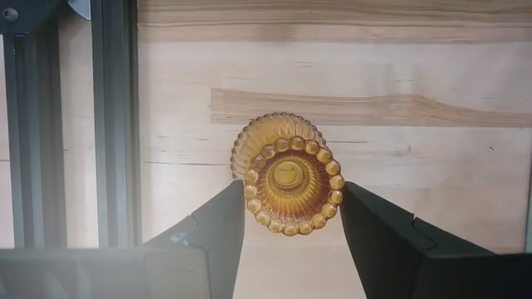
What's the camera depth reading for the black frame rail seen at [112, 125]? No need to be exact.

171 millimeters

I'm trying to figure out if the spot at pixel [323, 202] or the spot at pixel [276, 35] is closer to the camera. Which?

the spot at pixel [323, 202]

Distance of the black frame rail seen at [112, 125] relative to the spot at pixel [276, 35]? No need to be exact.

123 millimeters

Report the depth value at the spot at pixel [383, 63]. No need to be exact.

187 millimeters

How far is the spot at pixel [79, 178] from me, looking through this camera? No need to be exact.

188 millimeters

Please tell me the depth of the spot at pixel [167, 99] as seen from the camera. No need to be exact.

186 millimeters

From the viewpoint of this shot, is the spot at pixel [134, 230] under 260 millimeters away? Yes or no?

yes

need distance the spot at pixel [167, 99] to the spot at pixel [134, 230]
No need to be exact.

93 millimeters

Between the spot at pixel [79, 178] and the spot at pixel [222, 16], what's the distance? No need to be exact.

151 millimeters

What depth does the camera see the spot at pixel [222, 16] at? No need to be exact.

183 millimeters

